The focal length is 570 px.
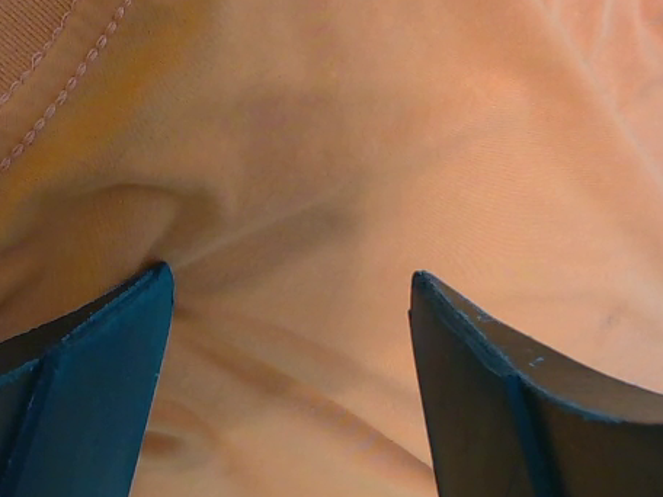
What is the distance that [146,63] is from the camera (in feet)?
0.41

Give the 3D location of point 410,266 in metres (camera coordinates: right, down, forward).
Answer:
(0.028, 0.006, 0.206)

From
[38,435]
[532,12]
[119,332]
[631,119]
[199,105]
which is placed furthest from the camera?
[631,119]

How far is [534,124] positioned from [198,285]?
13.9 centimetres

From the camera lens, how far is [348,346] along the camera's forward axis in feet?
0.66

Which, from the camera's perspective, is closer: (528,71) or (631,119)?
(528,71)

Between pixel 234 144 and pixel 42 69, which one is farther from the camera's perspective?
pixel 234 144

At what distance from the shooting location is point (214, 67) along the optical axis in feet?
0.44

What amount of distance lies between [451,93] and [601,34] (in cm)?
8.7

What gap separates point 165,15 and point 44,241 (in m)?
0.06

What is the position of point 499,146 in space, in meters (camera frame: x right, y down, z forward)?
(0.061, -0.038, 0.209)

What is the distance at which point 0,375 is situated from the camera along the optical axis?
0.08m

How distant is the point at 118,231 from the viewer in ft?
0.45

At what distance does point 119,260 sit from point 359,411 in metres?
0.12

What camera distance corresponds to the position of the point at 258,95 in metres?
0.14

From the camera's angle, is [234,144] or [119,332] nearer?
[119,332]

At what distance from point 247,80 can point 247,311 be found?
68 millimetres

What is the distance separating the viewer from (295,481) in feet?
0.71

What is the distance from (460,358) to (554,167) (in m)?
0.15

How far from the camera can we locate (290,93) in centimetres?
15.0

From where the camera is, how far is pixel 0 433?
0.07m

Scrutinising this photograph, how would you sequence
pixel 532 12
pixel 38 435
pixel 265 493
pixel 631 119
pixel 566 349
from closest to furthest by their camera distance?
1. pixel 38 435
2. pixel 532 12
3. pixel 265 493
4. pixel 631 119
5. pixel 566 349

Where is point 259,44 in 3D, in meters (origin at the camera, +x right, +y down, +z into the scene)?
(-0.018, -0.052, 0.140)
